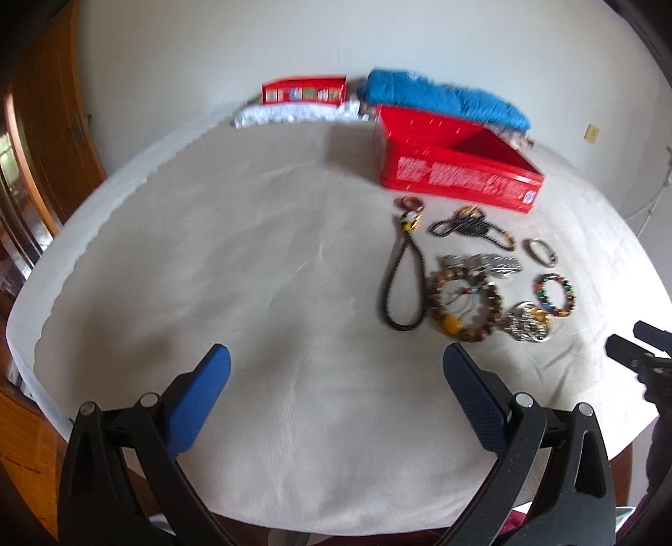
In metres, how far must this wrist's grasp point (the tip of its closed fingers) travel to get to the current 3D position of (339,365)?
0.048

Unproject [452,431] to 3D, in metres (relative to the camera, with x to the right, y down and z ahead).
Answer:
(0.077, 0.104, 0.137)

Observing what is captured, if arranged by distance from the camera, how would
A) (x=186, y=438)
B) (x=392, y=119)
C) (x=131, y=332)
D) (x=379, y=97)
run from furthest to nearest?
1. (x=379, y=97)
2. (x=392, y=119)
3. (x=131, y=332)
4. (x=186, y=438)

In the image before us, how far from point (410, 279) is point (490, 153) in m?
0.397

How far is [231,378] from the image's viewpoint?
0.526ft

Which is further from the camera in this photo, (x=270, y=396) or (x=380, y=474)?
(x=270, y=396)

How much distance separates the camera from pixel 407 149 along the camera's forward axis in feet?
0.892

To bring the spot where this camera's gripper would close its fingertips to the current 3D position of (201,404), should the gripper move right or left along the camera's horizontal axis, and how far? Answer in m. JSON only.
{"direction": "left", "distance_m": 0.048}

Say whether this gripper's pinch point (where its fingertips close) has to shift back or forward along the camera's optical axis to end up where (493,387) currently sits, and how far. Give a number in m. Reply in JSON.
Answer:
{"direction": "back", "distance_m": 0.061}

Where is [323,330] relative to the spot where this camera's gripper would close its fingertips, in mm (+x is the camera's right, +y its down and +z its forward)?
(-10, 5, 57)

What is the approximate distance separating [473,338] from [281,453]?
0.531 feet

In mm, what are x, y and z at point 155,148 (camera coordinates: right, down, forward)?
(-481, -337, 492)

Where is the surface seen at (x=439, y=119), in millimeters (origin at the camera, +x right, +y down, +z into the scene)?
(205, -313, 419)

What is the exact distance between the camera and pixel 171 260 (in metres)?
0.229

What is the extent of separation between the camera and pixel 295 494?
0.113 m

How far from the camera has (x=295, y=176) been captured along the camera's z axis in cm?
33.7

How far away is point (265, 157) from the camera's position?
38.2 centimetres

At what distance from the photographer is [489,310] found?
199 mm

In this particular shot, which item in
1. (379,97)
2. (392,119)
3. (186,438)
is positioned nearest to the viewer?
(186,438)

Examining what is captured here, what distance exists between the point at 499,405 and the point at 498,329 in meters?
0.154

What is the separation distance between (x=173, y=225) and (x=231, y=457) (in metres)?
0.264

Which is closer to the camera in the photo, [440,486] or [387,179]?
[440,486]

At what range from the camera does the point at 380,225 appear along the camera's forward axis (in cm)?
26.8

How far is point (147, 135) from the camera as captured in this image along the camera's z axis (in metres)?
0.816

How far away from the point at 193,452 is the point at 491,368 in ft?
0.736

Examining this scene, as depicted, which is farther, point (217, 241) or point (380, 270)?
point (217, 241)

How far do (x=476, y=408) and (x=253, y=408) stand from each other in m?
0.135
